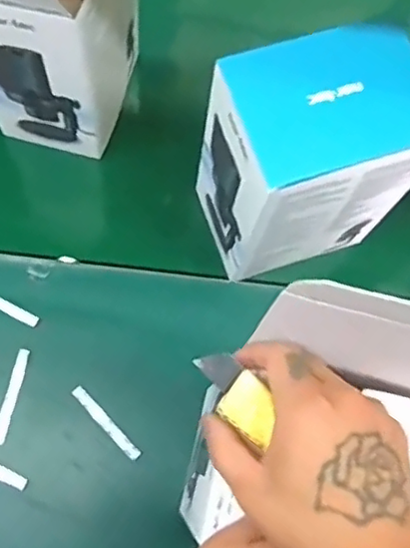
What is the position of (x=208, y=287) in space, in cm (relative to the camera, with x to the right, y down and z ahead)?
(0.3, 1.3, 62.7)

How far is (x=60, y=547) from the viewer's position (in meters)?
0.555

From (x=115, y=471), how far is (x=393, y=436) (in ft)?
1.055

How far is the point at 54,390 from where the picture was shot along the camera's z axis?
598mm

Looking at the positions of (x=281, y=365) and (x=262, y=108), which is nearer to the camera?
(x=281, y=365)

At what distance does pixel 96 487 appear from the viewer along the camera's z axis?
57.4cm

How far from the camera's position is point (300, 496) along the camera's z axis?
12.16 inches

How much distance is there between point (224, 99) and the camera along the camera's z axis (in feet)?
1.545

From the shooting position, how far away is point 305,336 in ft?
1.141

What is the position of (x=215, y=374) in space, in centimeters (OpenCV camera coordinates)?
(0.5, 5.5, 35.1)

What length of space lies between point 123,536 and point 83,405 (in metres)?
0.119

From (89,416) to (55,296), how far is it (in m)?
0.123

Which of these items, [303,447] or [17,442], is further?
[17,442]

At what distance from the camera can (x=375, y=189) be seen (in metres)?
0.503

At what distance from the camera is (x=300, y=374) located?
32.7 centimetres

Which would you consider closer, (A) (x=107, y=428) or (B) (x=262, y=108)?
(B) (x=262, y=108)

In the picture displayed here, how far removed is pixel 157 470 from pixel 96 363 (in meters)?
0.114

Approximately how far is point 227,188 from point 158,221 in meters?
0.294

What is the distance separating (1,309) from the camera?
0.612 meters

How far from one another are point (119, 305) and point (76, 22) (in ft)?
0.905

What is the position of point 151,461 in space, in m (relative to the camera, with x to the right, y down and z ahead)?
(-0.051, 0.171, 0.583)

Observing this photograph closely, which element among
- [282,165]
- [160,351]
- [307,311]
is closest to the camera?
[307,311]

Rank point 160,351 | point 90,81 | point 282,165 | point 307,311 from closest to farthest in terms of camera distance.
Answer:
point 307,311 < point 282,165 < point 90,81 < point 160,351
